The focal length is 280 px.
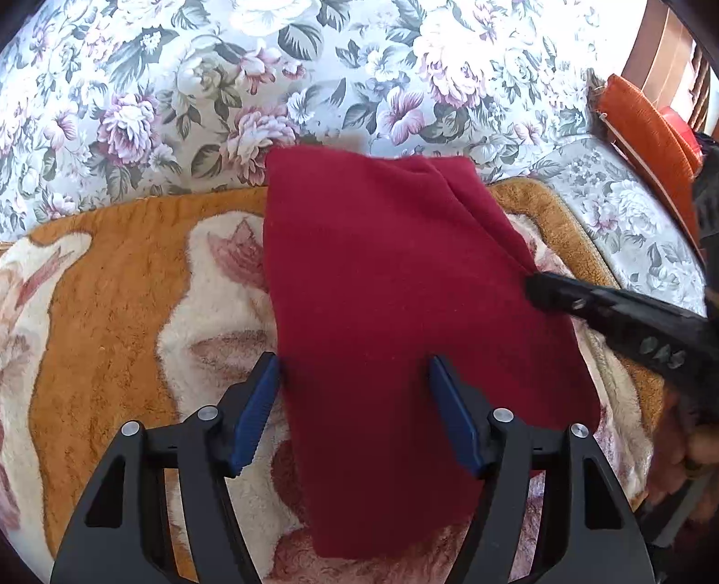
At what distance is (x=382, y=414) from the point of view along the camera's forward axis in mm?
112

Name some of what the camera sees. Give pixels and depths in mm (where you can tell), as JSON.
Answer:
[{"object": "dark red folded garment", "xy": [394, 304], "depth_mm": 135}, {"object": "floral bedspread", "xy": [312, 75], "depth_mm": 221}, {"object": "orange cushion", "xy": [647, 134]}]

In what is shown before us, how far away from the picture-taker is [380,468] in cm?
10.1

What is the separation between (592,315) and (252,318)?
20.8 cm

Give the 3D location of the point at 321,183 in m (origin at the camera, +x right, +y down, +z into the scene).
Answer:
(-0.025, -0.071, 0.174)

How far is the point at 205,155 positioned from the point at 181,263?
0.126 meters

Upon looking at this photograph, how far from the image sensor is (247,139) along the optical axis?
0.242m

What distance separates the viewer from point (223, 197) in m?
0.260

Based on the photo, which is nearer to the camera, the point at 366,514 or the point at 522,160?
the point at 366,514

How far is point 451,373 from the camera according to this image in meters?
0.099

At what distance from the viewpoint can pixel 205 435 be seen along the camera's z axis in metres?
0.062

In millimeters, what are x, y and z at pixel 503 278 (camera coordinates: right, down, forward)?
(85, -8, 151)

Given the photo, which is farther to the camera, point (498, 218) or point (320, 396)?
point (498, 218)

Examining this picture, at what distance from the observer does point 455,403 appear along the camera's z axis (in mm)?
84

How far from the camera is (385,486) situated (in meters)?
0.097

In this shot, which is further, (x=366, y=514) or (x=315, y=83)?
(x=315, y=83)

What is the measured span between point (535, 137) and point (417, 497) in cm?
45.1

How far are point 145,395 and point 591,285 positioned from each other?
0.884ft
